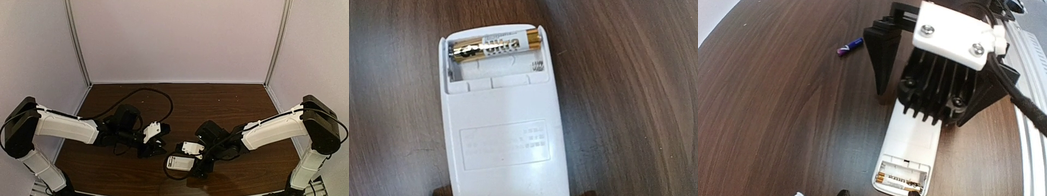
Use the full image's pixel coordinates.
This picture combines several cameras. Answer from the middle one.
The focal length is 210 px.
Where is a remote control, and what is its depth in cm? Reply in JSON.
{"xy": [503, 158], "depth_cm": 8.8}
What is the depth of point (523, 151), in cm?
8.9
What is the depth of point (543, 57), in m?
0.097
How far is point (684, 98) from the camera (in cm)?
11.2
